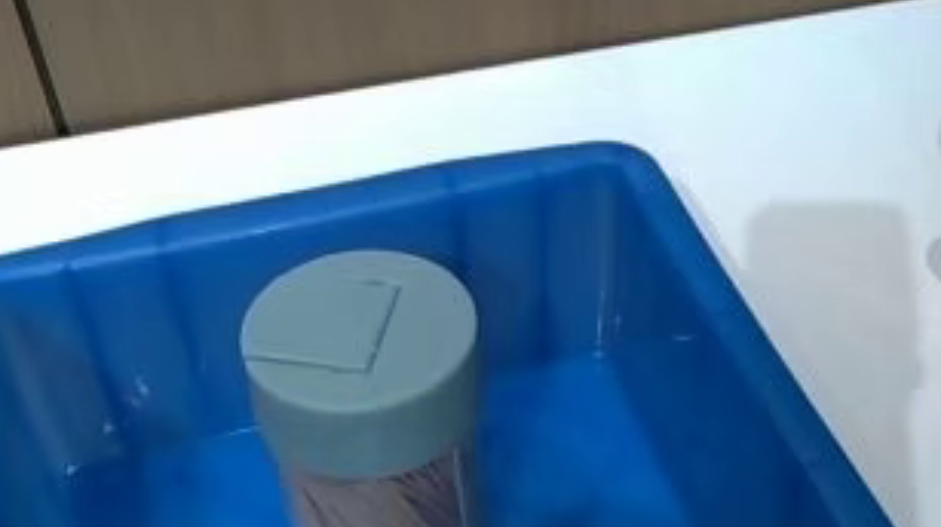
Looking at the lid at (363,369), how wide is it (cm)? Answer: 4 centimetres.
